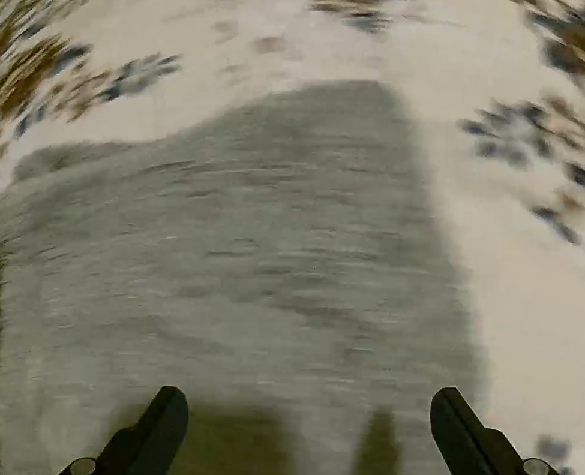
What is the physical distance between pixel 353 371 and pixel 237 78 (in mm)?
168

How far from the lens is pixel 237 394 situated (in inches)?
5.35

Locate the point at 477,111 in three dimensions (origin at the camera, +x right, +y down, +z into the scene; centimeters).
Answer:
(9.1, -6.7, 16.3)

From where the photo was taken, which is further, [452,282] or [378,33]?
[378,33]

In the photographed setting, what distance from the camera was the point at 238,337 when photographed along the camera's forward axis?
0.143 metres

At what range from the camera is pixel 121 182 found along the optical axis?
189 mm

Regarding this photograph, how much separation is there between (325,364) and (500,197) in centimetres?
10.3

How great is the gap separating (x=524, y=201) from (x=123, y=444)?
0.173 m

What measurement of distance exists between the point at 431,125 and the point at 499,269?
7.6 cm

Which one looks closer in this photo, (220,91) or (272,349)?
(272,349)

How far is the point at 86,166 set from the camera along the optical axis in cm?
20.6

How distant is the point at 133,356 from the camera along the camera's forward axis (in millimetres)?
147

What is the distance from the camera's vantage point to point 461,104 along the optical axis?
0.546ft

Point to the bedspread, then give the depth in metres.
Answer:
(580, 305), 0.120 metres

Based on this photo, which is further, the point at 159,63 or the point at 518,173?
the point at 159,63

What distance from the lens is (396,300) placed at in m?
0.135

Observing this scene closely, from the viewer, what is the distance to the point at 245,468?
126 mm

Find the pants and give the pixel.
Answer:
(239, 258)

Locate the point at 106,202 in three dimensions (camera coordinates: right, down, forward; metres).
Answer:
(-0.101, -0.022, 0.184)
